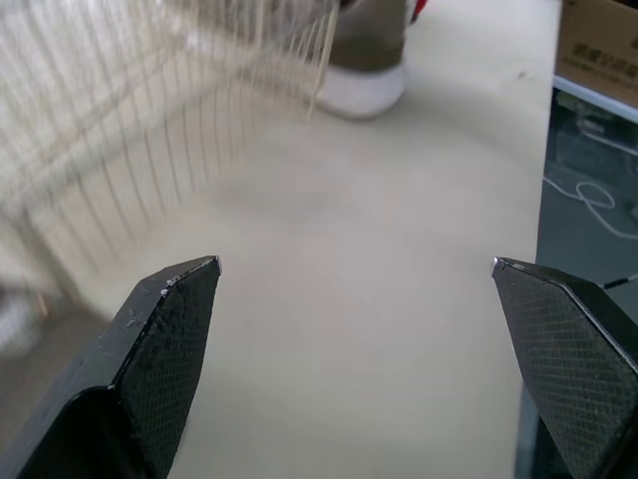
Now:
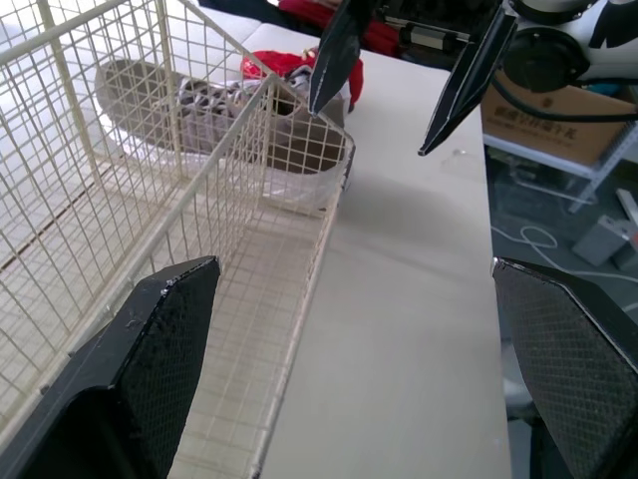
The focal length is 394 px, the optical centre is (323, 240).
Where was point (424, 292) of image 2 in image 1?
[465, 206]
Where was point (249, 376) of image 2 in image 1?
[287, 255]
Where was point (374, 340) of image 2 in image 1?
[409, 241]
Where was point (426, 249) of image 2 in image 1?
[473, 166]
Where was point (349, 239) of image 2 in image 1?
[396, 146]
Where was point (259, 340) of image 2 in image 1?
[299, 226]
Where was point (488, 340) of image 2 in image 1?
[524, 258]
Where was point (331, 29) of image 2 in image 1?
out of view
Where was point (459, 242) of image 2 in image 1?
[509, 164]
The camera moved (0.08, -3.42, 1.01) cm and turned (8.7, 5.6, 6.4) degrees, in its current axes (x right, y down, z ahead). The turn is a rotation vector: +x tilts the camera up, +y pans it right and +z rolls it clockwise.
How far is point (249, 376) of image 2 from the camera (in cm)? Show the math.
In image 1: (287, 255)
Lens distortion: small
With the camera's turn undone = (287, 255) rotated by (-8.7, -5.6, -6.4) degrees = (252, 323)
Disparity in y = 323 - 376 = -53 px
Pixels from centre = 323 - 240 = 83 px
Depth = (focal length * move down - pixels from centre * move ahead) / disparity = (394 * (-3.42) - 83 * 1.01) / (-53) = (-1347.48 - 83.83) / (-53) = -1431.31 / (-53) = 27.0 cm
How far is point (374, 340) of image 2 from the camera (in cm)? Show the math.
In image 1: (409, 241)
Lens distortion: small
With the camera's turn undone = (409, 241) rotated by (-8.7, -5.6, -6.4) degrees = (373, 293)
Disparity in y = 293 - 340 = -47 px
Pixels from centre = 293 - 240 = 53 px
Depth = (focal length * move down - pixels from centre * move ahead) / disparity = (394 * (-3.42) - 53 * 1.01) / (-47) = (-1347.48 - 53.53) / (-47) = -1401.01 / (-47) = 29.8 cm
